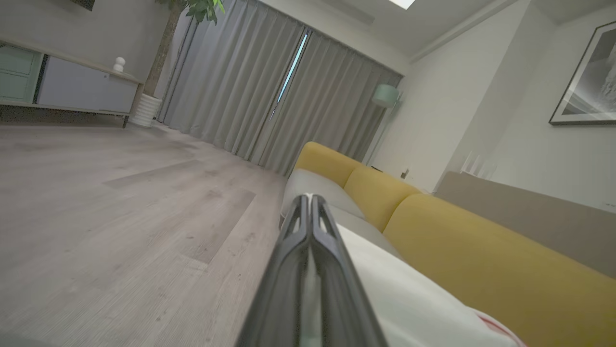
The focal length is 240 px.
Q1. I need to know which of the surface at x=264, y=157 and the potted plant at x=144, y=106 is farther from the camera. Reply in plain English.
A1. Between the surface at x=264, y=157 and the potted plant at x=144, y=106, the more distant from the lens is the surface at x=264, y=157.

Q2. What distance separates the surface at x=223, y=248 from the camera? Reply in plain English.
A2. The z-distance from the camera to the surface at x=223, y=248 is 116 cm.

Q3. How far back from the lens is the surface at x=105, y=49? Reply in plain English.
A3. From the lens, the surface at x=105, y=49 is about 206 cm away.

